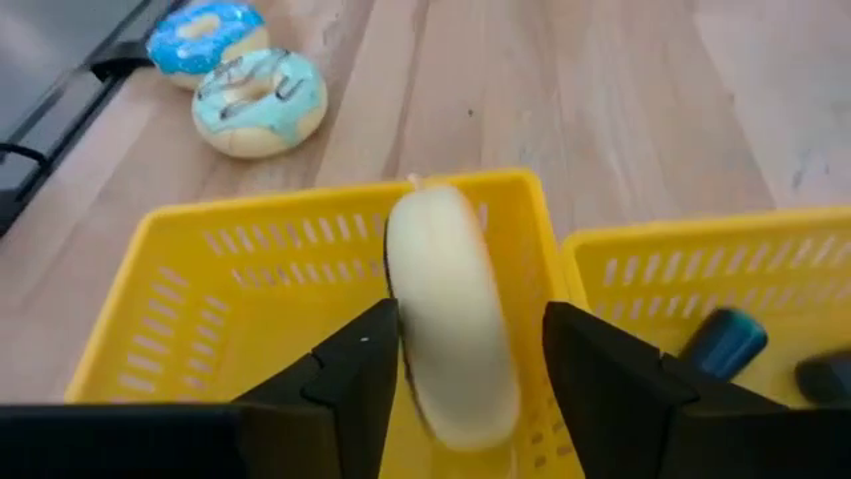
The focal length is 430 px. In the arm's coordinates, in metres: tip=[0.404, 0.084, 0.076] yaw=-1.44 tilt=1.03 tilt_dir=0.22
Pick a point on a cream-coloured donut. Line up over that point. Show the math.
Cream-coloured donut: at (450, 309)
Going straight down, the gripper lands at: (469, 316)
Offset right in the picture ≈ -0.004 m
Offset up in the picture ≈ -0.001 m
Picture right, in the arm's axes = (cos(yaw), sin(yaw)) = (cos(-1.44), sin(-1.44)) = (0.130, -0.991)
Picture up, in the arm's axes = (-sin(yaw), cos(yaw)) = (0.991, 0.130)
Move = offset right · picture right + offset up · picture up = -0.004 · (0.130, -0.991) + (-0.001) · (0.991, 0.130) = (-0.002, 0.004) m
New position = tip + move = (0.404, 0.084) + (-0.002, 0.004) = (0.402, 0.088) m
Distance to move = √((-0.002)² + 0.004²) = 0.004 m
Lined up already (within 0.02 m)? 0.004 < 0.02, so yes
